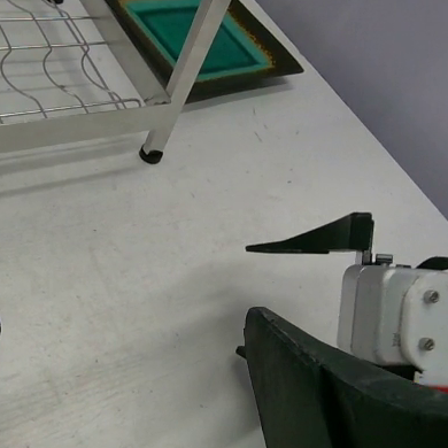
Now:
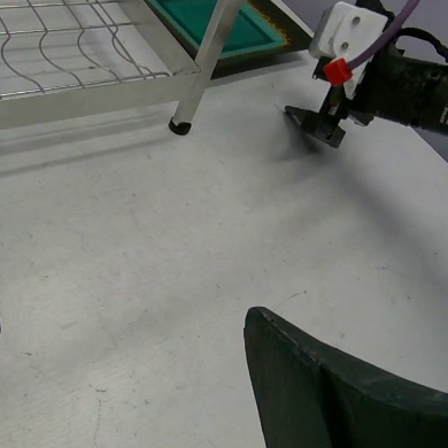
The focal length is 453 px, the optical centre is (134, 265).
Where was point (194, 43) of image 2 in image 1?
[174, 63]
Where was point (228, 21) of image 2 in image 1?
[200, 52]
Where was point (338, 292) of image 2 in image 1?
hidden
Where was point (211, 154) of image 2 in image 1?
[182, 186]
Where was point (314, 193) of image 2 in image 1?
[288, 231]
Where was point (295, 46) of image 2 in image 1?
[281, 70]
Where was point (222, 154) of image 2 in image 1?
[194, 186]
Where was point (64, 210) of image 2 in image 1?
[17, 247]
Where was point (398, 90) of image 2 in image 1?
moved
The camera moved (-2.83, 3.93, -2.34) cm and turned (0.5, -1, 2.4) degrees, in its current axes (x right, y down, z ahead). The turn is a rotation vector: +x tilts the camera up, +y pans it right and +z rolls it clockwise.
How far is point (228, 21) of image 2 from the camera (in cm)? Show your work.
Same point in image 1: (200, 52)
Lens distortion: small
With the camera's turn undone = (200, 52) rotated by (-0.5, 1, -2.4) degrees = (199, 54)
Parallax in y = 54 − 21 = 33 px
Pixels from centre = 54 − 265 = -211 px
Depth = (focal length × move down − pixels from centre × move ahead) ÷ parallax = (453 × 3.93 − (-211) × (-2.34)) ÷ 33 = (1780.29 − 493.74) ÷ 33 = 1286.55 ÷ 33 = 39.0 cm
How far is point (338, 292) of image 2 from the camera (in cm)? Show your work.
Same point in image 1: hidden, so can't triangulate
Estimated depth ≈ 41.7 cm
